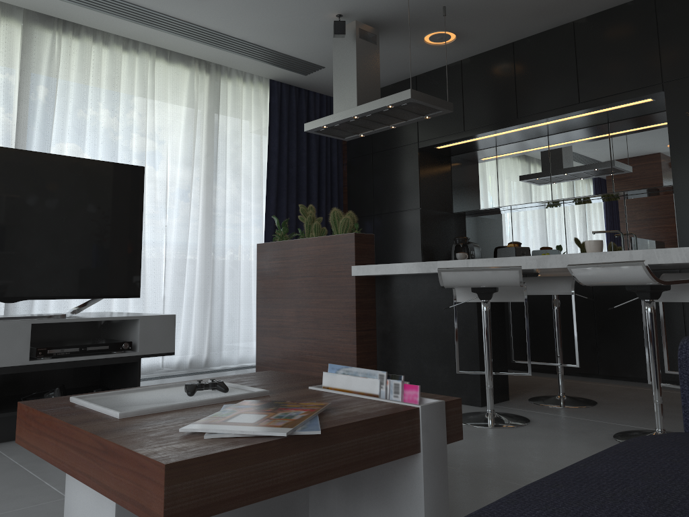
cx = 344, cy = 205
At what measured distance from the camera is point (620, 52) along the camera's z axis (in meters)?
4.09

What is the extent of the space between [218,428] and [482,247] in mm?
4663

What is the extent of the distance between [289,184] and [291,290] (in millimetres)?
1693

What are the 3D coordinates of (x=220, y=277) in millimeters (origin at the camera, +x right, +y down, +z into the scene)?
(-1037, 598, 4967)

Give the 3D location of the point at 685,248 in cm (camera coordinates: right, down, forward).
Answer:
(131, 17, 228)

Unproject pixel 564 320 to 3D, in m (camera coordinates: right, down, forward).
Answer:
(1.56, 0.82, 4.21)

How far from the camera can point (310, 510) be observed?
5.31 ft

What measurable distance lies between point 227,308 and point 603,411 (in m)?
3.08

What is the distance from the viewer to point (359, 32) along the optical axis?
4.40 meters

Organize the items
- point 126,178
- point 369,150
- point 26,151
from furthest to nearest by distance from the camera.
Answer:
1. point 369,150
2. point 126,178
3. point 26,151

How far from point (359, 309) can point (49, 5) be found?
2.91 metres

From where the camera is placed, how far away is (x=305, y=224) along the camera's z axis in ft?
13.4

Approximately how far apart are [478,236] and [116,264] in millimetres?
3506

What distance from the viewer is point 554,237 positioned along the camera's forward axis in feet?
16.5

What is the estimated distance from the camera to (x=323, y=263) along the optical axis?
3.83 m

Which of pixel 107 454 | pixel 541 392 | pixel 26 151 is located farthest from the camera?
pixel 541 392

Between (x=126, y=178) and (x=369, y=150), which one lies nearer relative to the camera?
(x=126, y=178)

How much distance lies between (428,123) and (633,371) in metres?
2.55

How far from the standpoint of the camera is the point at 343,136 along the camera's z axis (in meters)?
4.63

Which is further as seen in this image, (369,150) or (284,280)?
(369,150)

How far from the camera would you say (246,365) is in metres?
4.98

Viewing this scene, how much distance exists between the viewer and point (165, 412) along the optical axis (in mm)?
1362

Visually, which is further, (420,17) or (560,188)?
(560,188)
